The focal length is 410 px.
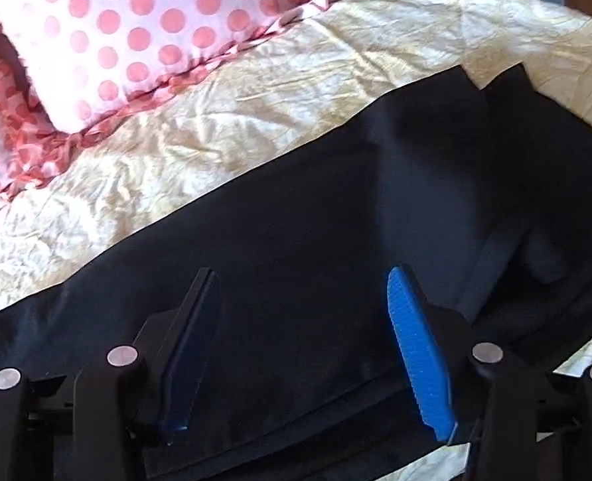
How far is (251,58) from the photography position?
0.42 m

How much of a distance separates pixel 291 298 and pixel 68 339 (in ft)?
0.52

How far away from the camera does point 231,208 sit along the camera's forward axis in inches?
10.27

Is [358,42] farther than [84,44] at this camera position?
No

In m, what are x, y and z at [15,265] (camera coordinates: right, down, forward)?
(-0.285, 0.038, 0.348)

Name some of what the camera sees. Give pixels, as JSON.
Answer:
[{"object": "bed", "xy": [373, 86]}]

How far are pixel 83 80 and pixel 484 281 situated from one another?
0.47 meters

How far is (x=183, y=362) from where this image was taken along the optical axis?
3.16 inches

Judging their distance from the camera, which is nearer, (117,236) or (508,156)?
(508,156)

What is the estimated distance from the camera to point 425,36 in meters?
0.31

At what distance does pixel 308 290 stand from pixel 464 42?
246 mm

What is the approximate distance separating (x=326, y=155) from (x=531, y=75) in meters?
0.16

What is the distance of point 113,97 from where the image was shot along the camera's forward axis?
44.3cm

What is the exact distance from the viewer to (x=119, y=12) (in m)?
0.38

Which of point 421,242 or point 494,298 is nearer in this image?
point 494,298

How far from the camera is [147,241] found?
0.27 m

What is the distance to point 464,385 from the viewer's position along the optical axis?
0.07 m

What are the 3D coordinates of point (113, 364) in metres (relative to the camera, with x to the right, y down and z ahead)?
(-0.036, 0.026, 0.073)
